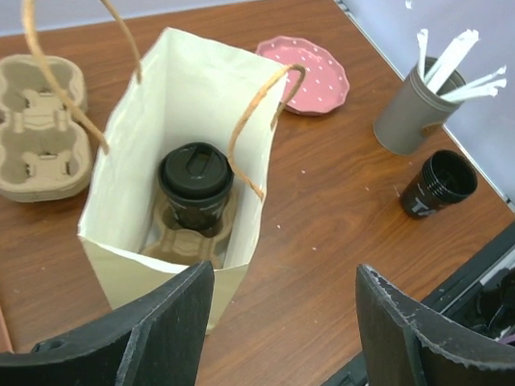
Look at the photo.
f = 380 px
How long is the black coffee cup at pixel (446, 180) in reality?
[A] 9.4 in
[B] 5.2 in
B
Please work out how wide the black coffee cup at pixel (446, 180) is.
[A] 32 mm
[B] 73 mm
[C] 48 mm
B
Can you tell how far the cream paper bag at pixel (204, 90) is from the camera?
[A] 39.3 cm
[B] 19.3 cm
A
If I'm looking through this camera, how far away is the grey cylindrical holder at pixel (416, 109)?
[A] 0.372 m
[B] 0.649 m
B
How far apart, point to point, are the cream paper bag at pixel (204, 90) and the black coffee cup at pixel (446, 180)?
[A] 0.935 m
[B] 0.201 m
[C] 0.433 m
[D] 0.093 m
C
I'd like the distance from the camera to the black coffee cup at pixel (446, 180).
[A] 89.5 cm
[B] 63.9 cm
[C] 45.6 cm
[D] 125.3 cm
B
